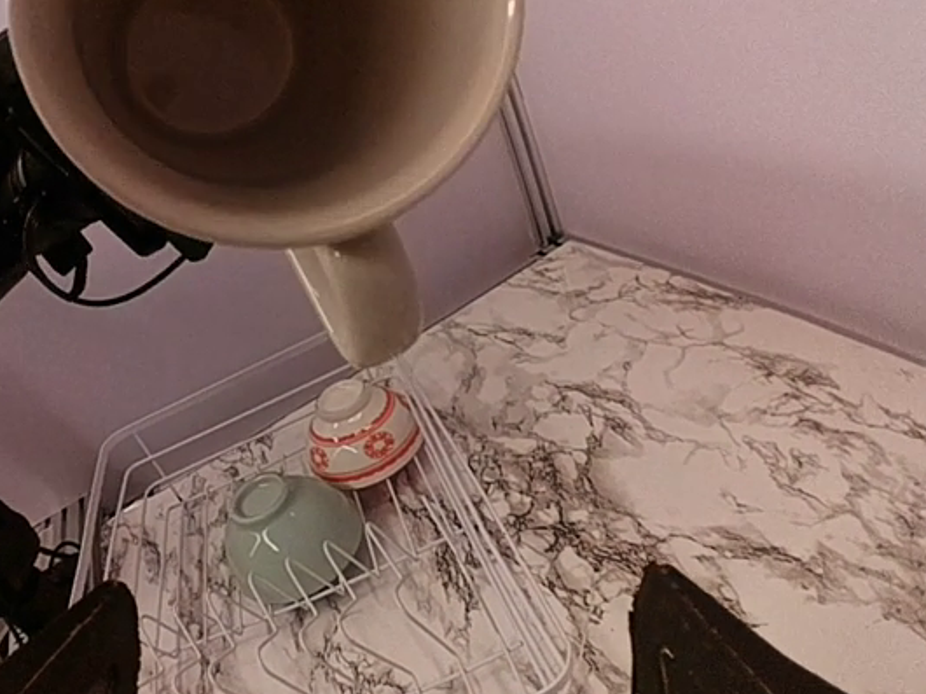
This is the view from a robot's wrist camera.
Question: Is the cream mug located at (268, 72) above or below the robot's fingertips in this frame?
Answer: Above

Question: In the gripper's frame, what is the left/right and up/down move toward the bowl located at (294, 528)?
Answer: Left 5.9cm / down 23.7cm

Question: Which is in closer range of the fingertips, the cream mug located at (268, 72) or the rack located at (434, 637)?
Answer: The cream mug

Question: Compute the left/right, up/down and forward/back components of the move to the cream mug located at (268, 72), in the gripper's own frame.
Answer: Left 3.4cm / up 7.8cm / forward 12.9cm

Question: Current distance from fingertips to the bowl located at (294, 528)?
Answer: 34.8cm

